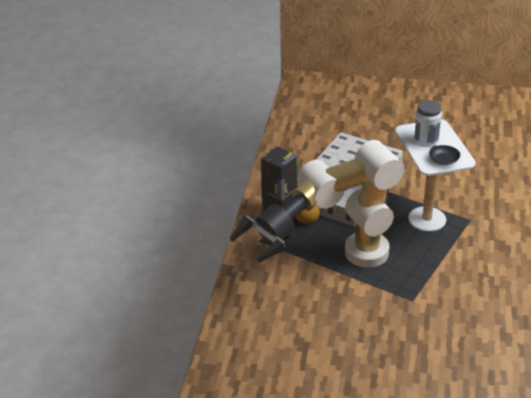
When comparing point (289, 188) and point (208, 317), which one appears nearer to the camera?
point (208, 317)

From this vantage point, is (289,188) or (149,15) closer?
(289,188)

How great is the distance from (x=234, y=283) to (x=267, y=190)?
28.5cm

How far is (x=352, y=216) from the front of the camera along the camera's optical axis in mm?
2485

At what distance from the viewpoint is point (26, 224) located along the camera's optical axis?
12.019ft

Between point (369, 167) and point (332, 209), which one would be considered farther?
point (332, 209)

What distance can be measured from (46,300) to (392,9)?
1.495 meters

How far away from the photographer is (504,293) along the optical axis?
2.444 metres

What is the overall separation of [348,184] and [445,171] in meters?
0.247

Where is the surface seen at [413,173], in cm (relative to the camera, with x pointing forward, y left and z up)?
(284.2, -42.6, 7.3)

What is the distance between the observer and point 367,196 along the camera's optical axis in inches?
95.43

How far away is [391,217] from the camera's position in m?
2.464

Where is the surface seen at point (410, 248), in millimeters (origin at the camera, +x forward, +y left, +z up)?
(2586, -379, -129)

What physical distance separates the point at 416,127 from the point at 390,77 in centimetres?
79.8

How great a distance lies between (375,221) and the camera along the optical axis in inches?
96.24

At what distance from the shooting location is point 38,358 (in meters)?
3.133

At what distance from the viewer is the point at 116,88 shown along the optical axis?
14.441ft

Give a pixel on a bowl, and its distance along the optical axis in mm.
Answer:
(445, 154), 2482 mm

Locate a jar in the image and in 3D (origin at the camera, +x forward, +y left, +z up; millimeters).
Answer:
[427,123], at (2464, -405, 187)
